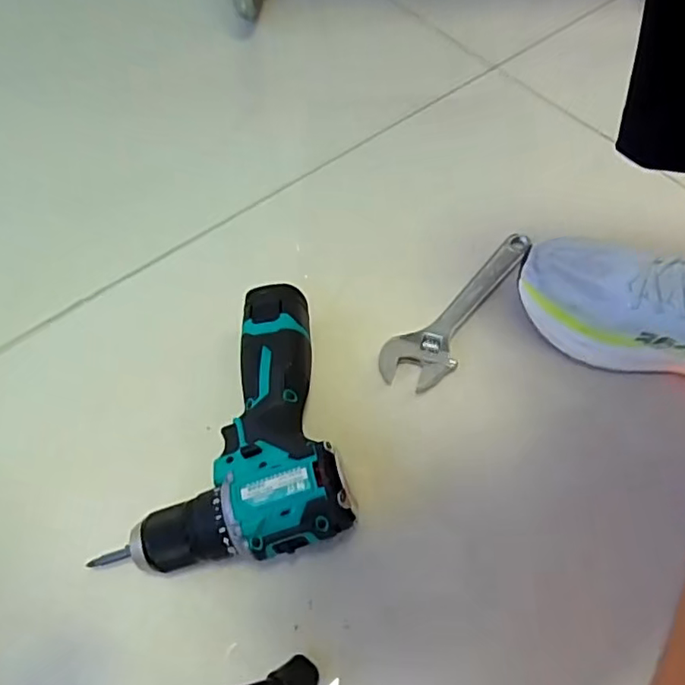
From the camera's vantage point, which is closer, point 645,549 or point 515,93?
point 645,549

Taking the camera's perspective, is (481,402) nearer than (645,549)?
No

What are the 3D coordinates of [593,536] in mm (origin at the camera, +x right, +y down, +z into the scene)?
(175, 135, 412)

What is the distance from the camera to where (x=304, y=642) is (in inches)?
15.46

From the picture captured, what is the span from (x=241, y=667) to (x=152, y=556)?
0.301ft

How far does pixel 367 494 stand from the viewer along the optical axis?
1.439 feet

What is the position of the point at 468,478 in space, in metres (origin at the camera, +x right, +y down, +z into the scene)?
(0.095, 0.103, 0.446)

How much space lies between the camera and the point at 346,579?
41.2cm

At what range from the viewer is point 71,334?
1.729 ft

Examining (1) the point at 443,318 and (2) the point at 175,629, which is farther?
(1) the point at 443,318

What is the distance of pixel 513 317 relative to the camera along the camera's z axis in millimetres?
521

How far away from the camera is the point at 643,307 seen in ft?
1.44

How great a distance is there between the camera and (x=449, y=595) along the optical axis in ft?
1.33

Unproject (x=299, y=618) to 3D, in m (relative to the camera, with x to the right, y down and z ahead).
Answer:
(-0.029, 0.187, 0.400)

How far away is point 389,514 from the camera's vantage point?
0.43 metres

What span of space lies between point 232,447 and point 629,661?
0.29 meters

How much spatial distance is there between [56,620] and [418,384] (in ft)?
1.01

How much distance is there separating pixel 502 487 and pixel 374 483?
0.311ft

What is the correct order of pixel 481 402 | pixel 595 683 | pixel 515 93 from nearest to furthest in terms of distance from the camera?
pixel 595 683
pixel 481 402
pixel 515 93

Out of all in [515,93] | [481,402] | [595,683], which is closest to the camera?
[595,683]

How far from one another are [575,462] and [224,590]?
0.27 m

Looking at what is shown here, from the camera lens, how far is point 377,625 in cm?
39.9

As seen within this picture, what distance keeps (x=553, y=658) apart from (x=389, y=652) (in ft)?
0.34
